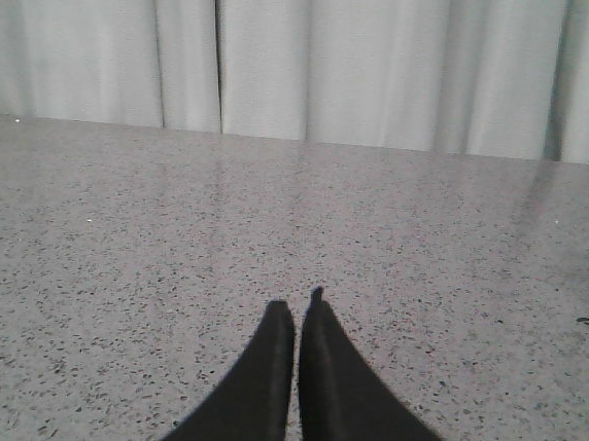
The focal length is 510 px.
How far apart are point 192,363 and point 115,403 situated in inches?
1.52

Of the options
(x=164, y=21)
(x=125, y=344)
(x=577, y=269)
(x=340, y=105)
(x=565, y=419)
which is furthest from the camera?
(x=340, y=105)

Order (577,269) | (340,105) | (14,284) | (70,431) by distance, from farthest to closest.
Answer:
1. (340,105)
2. (577,269)
3. (14,284)
4. (70,431)

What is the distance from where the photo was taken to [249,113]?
0.612 meters

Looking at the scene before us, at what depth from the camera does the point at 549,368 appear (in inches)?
10.49

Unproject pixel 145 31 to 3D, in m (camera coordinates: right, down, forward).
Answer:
(-0.168, -0.214, 0.569)

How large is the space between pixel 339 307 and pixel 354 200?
17.2 cm

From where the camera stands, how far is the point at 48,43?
0.588 meters

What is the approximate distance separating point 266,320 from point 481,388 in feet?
0.612

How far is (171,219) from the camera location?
1.314 feet

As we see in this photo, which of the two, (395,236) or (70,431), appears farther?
(395,236)

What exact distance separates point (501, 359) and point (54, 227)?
1.019 ft

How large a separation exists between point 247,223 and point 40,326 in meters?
0.170

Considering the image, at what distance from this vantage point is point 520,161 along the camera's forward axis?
0.602 metres

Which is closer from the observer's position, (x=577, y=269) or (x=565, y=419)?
(x=565, y=419)

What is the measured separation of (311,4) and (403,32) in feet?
0.369

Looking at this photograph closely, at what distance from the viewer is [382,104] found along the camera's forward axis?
597 millimetres

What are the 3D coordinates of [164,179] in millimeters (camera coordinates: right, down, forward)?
(-123, -39, 479)

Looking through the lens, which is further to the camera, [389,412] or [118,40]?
[118,40]

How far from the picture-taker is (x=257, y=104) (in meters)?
0.607

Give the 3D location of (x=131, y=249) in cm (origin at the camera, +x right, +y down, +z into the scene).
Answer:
(-11.3, 2.0, 35.4)

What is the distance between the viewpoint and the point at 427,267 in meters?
0.354

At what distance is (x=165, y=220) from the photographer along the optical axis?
39.8cm
